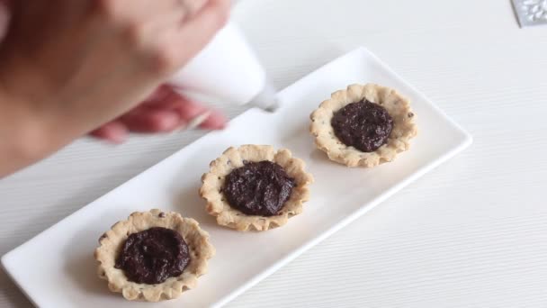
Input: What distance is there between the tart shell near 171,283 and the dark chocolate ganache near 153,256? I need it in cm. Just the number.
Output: 2.3
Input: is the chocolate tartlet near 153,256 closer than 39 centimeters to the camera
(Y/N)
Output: N
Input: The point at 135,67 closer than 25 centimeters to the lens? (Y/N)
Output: N
